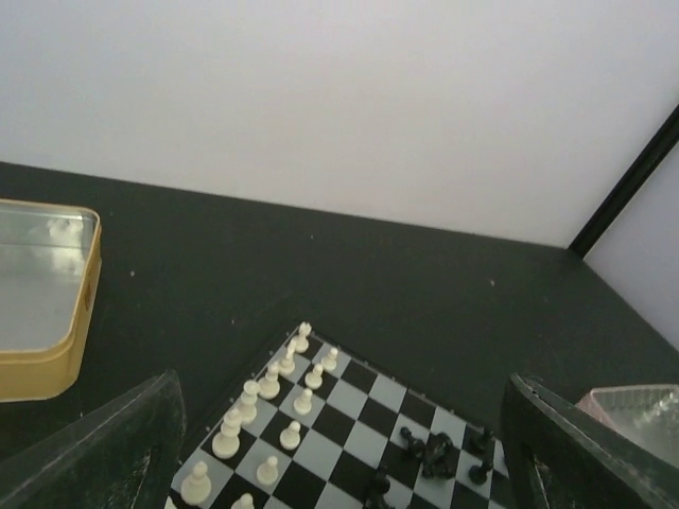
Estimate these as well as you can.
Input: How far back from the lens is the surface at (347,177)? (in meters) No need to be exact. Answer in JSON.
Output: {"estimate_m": 0.70}
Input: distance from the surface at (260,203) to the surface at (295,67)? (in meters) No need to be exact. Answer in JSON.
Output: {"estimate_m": 0.20}
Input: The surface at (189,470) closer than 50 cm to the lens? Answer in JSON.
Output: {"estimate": true}
